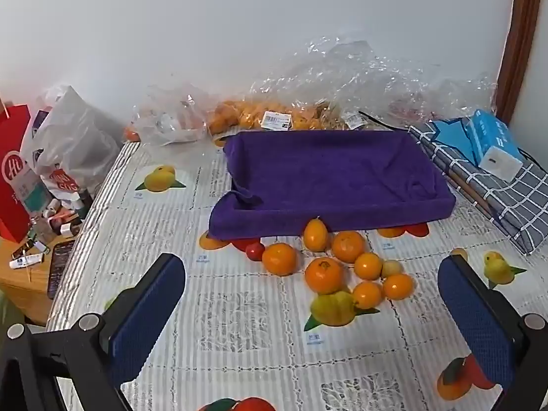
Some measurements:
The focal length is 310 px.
- grip width for the large orange at (323, 271) (inches): 1.7
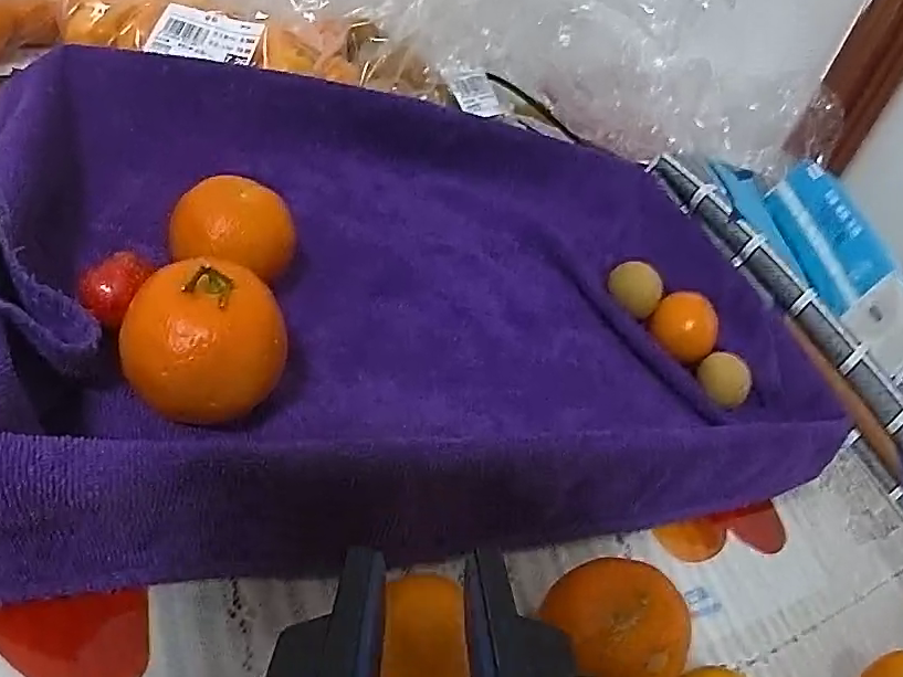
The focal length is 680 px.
- grip width for the small orange fruit at (206, 338) (inches): 1.6
